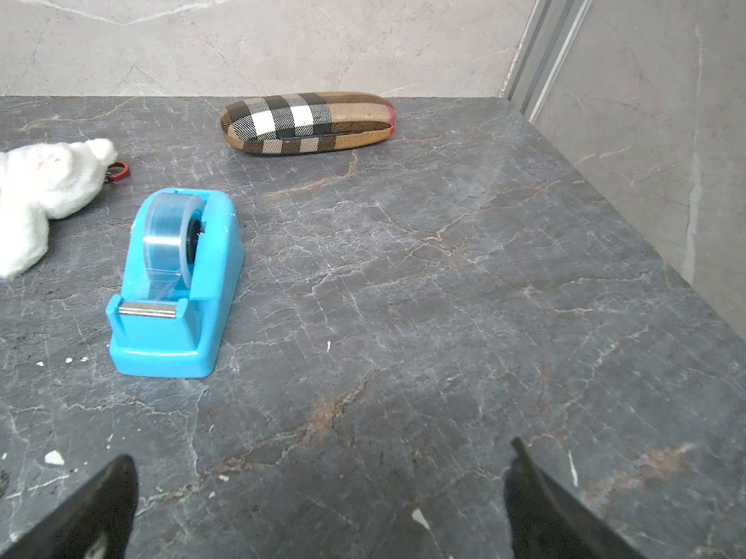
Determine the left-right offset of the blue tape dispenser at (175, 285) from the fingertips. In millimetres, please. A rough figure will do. 80 mm left
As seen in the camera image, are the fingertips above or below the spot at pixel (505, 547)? above
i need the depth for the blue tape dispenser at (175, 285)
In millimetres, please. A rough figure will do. 186 mm
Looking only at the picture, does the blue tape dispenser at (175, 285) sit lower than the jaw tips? no
